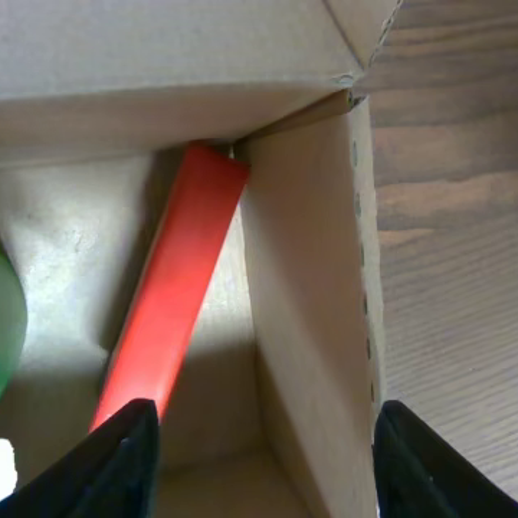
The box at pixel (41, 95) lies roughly 7.3 centimetres from the fingertips.
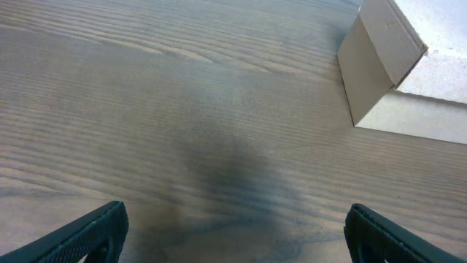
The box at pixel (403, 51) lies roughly 20.5 centimetres from the fingertips.
